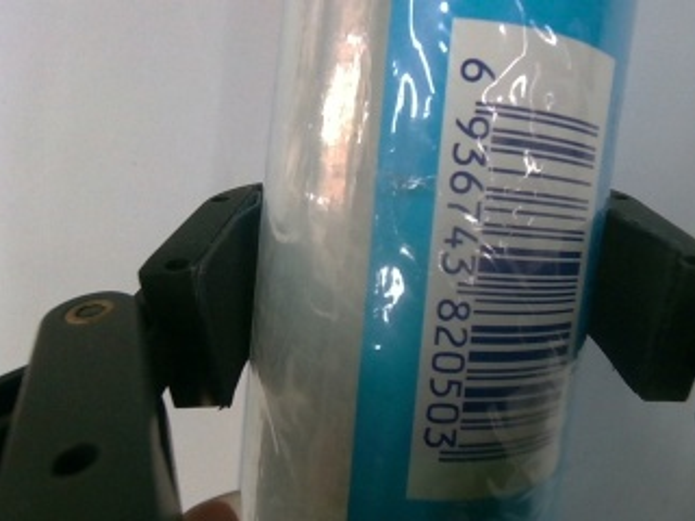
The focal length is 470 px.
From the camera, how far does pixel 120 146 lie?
137 mm

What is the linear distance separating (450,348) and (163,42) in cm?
11.6

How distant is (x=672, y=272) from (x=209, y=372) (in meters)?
0.078

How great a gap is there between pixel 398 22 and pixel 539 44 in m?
0.021

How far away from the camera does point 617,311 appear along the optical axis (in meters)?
0.086

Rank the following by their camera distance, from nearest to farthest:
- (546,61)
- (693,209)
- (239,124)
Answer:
(546,61), (693,209), (239,124)

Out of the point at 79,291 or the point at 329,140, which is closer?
the point at 329,140

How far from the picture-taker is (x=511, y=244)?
2.74 inches

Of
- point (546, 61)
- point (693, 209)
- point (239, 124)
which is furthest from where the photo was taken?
point (239, 124)

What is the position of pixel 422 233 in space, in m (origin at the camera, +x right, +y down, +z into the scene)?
(0.011, -0.004, 0.069)

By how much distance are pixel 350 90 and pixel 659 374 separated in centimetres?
7.1

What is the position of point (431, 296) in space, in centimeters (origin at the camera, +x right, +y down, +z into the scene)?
(1.3, 0.5, 7.0)

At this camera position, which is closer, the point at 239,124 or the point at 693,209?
the point at 693,209

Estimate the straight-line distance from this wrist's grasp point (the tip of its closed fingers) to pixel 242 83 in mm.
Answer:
65

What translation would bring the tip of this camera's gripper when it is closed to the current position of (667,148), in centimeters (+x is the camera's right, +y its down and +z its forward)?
(6.4, -2.3, 0.1)

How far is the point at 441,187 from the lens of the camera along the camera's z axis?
68 mm

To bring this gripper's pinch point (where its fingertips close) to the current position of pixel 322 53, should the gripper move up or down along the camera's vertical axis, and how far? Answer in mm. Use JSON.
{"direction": "up", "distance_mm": 27}

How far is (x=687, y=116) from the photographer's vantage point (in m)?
0.106

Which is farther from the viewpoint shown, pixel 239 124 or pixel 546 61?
pixel 239 124

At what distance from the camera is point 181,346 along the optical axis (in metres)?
0.080

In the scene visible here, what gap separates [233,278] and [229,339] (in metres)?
0.011

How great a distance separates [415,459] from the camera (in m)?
0.073

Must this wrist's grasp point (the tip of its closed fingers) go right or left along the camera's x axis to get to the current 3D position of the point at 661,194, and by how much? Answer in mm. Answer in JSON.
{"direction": "right", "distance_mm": 63}

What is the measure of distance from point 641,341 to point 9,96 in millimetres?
172

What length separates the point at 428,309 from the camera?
0.070 meters

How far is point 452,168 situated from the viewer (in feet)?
0.222

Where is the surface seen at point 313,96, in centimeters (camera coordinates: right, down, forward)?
(-0.5, -2.5, 7.4)
